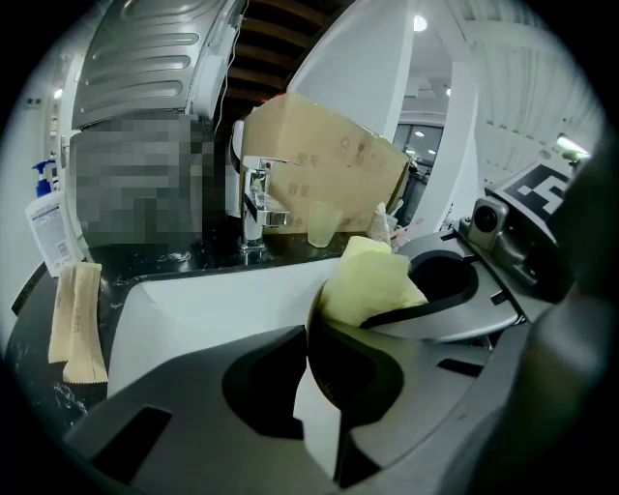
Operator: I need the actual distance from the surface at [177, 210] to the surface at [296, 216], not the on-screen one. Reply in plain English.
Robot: Best guess: 42.7 cm.
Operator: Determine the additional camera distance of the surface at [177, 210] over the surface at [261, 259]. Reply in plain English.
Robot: Around 13.5 cm, I think.
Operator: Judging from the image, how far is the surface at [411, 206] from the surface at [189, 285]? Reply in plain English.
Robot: About 186.5 cm, straight-line.
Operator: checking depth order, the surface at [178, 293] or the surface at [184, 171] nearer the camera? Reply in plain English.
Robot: I'd say the surface at [178, 293].
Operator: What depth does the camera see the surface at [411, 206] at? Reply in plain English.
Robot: Approximately 140.0 cm.
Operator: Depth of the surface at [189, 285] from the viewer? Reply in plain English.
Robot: 18.3 cm, roughly.
